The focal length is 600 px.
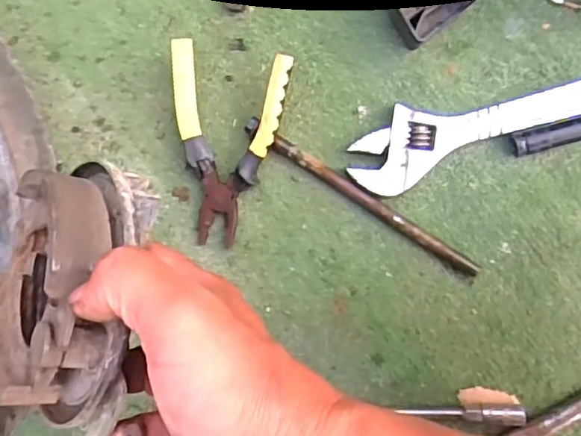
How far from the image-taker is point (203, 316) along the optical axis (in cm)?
20.5

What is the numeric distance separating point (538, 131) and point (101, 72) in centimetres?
37.9

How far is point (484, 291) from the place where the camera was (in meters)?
0.497

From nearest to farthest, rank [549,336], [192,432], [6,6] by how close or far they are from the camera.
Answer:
[192,432] < [549,336] < [6,6]

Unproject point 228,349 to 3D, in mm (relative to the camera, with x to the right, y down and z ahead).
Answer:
(-21, 45, 205)

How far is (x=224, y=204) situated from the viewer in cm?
51.0

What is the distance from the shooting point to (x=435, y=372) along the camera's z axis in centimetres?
50.4

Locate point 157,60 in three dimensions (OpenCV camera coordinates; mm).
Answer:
(-118, -140, 530)

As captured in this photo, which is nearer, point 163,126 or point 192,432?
point 192,432

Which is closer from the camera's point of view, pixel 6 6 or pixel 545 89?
pixel 545 89

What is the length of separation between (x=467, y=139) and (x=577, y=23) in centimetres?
13.2

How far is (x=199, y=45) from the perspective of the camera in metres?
0.528

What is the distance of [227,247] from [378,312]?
14.2cm

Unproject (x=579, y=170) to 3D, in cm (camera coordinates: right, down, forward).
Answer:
(23.6, -3.9, 48.7)

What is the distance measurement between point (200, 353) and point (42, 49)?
44.1cm

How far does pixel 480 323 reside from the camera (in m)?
0.498

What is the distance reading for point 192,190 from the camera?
52.4 cm

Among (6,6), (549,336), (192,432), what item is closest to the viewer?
(192,432)

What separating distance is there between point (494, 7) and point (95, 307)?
420 millimetres

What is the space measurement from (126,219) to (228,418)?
10.1 centimetres

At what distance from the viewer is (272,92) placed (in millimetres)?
483

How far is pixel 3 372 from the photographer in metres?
0.289
